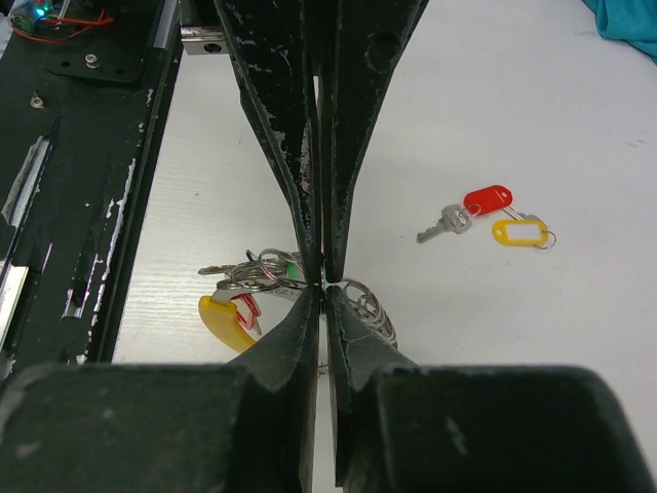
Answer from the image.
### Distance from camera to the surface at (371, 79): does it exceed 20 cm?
no

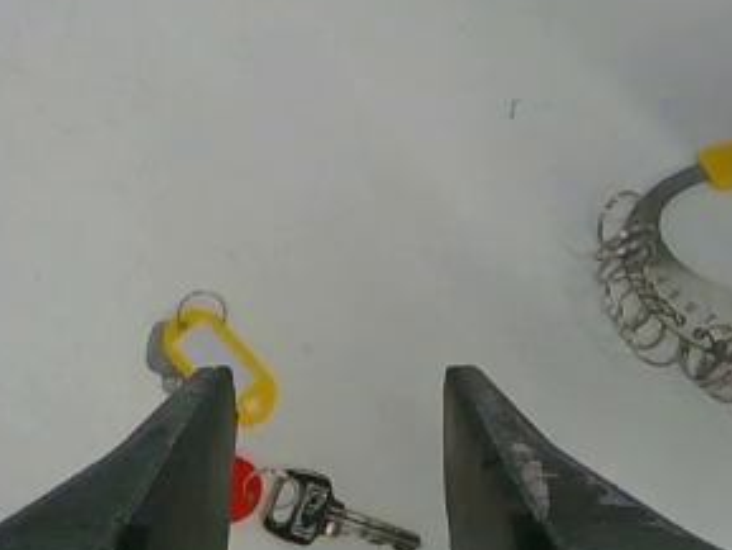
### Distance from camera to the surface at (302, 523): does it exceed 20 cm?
yes

